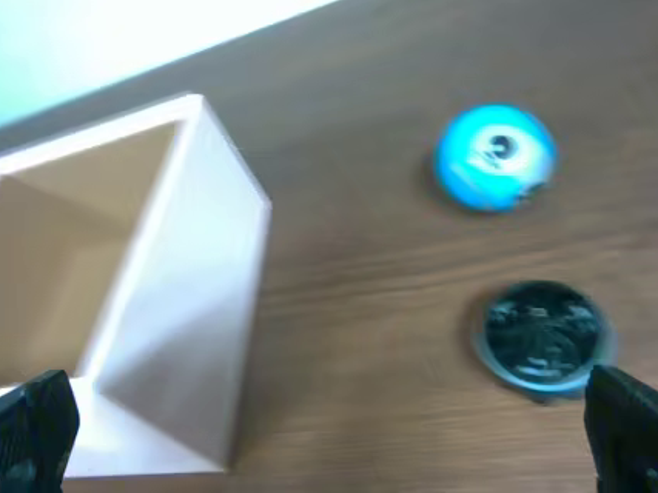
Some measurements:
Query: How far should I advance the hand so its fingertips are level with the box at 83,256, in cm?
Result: 29.3 cm.
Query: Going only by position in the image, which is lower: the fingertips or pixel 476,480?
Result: Pixel 476,480.
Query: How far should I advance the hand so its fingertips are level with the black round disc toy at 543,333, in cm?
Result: 9.9 cm.
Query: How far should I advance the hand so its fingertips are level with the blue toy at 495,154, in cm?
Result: 17.3 cm.
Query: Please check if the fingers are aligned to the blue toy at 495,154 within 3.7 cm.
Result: No.
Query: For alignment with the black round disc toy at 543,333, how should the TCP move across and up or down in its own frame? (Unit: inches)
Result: Right by 3.7 in, down by 2.4 in.
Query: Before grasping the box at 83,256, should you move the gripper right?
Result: No.
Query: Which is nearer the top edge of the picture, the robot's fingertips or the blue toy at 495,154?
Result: The blue toy at 495,154.
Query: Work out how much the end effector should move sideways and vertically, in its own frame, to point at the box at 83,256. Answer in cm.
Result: Left by 19.8 cm, down by 13.5 cm.
